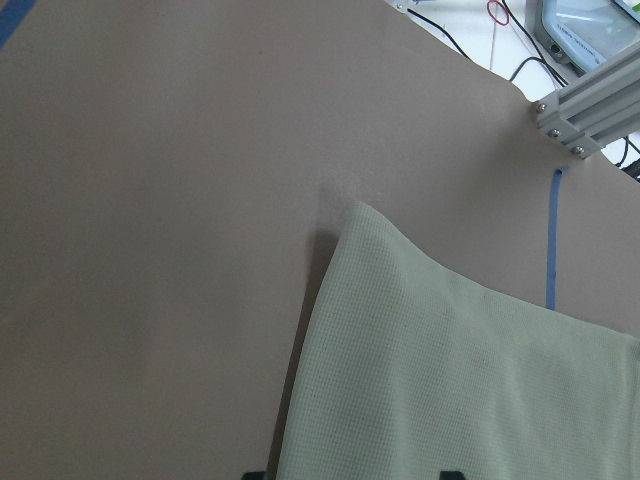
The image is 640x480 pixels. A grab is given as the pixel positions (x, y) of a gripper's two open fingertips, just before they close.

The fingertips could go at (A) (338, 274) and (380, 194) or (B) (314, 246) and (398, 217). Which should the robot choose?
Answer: A

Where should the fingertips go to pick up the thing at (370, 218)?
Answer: [[367, 250], [374, 195]]

